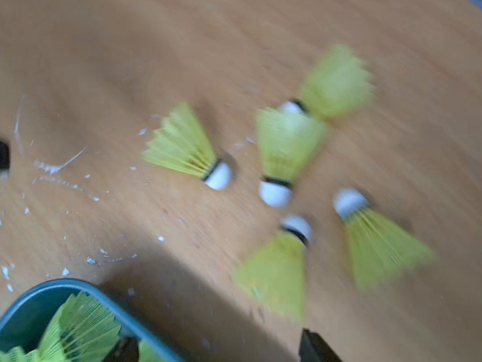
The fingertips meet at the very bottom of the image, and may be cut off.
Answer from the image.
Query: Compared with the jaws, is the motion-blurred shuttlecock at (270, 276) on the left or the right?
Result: right
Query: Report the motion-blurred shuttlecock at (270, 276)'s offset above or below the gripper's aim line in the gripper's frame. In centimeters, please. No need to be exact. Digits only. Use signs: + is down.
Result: 8
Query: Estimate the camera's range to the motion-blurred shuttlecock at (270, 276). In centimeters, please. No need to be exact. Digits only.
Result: 24
